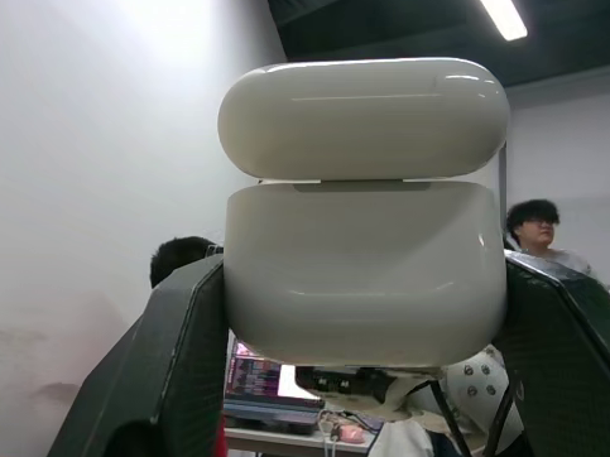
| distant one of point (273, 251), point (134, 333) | point (273, 251) |
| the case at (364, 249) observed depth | 4 inches |
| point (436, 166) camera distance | 3 inches |
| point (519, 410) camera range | 3 inches |
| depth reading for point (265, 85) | 3 inches |
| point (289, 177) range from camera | 4 inches |
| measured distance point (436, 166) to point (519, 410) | 2 inches |
